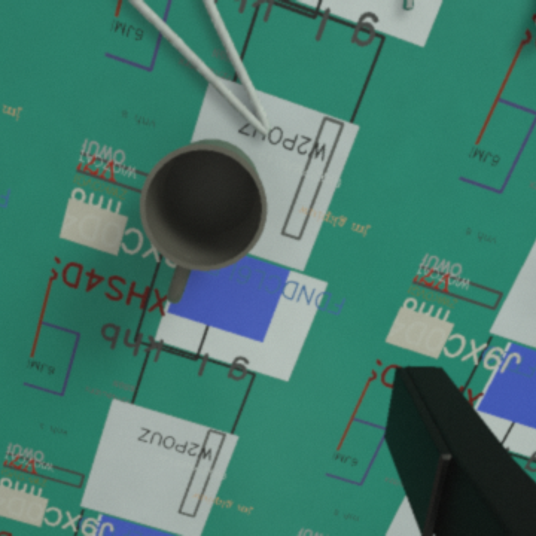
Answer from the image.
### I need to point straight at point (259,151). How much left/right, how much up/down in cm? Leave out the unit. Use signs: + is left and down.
[-2.5, -0.6]

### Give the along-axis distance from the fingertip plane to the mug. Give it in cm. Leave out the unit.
27.5

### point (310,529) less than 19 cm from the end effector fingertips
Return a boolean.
False

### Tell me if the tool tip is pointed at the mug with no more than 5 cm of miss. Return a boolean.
True

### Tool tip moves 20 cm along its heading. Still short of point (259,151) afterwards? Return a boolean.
True

